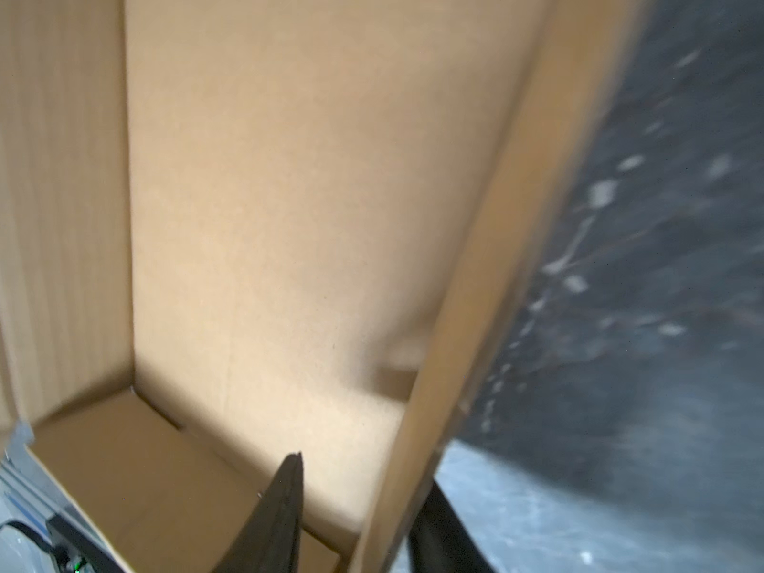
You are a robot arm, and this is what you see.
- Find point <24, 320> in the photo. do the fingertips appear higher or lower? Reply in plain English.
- The fingertips are lower in the photo.
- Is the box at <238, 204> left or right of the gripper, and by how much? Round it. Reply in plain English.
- Taken left-right from the claw, the box at <238, 204> is located 0.04 meters left.
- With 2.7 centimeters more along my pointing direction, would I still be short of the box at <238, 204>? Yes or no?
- yes
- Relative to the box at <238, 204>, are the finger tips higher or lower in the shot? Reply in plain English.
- The finger tips are lower in the shot.
